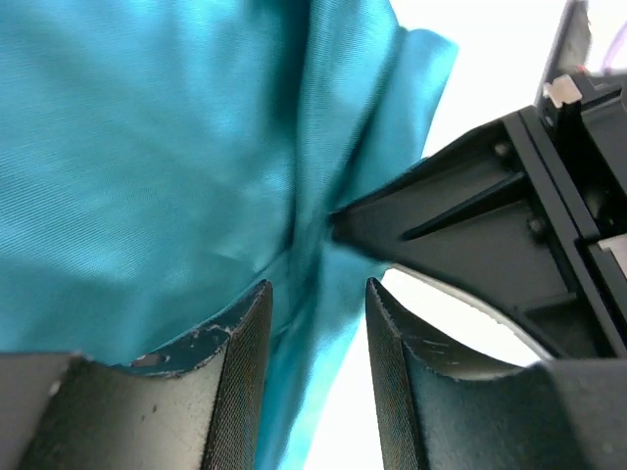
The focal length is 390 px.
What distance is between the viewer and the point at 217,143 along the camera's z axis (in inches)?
5.16

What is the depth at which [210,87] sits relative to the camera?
12.6cm

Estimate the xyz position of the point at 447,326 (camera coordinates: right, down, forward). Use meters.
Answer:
(0.096, 0.067, 0.285)

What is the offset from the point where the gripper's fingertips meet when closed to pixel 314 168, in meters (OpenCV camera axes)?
(0.000, -0.046, 0.006)

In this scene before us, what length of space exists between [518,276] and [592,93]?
57mm

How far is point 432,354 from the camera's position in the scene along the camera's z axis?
7.8 centimetres

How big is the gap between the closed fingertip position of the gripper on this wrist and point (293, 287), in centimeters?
1.9

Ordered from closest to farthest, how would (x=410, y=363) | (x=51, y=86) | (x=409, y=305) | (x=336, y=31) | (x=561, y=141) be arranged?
(x=410, y=363)
(x=51, y=86)
(x=561, y=141)
(x=336, y=31)
(x=409, y=305)

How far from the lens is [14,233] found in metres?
0.097

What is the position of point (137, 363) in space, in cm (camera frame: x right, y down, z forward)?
(-3.3, 2.3, 7.0)

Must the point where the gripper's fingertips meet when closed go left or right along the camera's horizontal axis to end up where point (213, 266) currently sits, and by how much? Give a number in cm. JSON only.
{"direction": "left", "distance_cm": 3.6}

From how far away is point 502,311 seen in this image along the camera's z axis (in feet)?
0.392

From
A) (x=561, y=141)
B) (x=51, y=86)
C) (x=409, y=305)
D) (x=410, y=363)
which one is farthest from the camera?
(x=409, y=305)

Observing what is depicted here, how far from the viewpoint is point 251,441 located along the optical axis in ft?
0.341

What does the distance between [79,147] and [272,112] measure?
67 millimetres

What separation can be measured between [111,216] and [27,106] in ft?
0.112

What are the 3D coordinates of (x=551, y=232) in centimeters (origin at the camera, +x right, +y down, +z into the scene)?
(7.0, -0.1, 11.5)

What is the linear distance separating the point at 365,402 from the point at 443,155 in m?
0.155

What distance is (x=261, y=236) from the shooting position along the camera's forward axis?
0.150m

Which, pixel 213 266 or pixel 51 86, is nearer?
pixel 51 86

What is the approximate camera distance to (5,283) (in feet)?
0.317

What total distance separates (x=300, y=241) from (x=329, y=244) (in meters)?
0.014

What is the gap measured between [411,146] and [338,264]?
0.059m

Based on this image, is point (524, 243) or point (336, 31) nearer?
point (524, 243)

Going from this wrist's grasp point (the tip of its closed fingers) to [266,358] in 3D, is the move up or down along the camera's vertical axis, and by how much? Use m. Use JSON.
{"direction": "down", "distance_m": 0.023}

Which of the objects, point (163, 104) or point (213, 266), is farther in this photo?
point (213, 266)

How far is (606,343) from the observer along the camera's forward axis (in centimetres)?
9.9
